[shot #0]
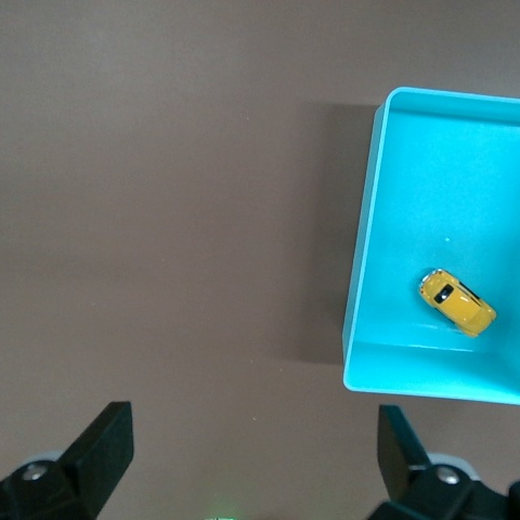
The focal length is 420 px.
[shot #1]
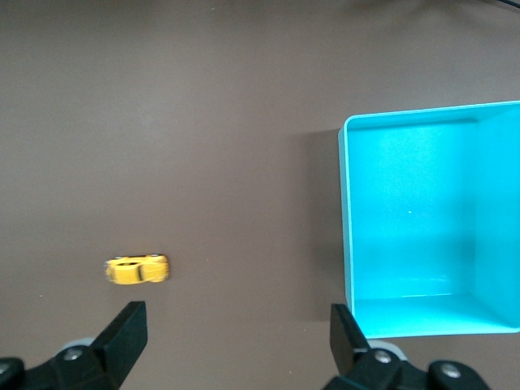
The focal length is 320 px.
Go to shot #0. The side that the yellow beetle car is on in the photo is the right.
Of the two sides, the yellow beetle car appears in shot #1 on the left.
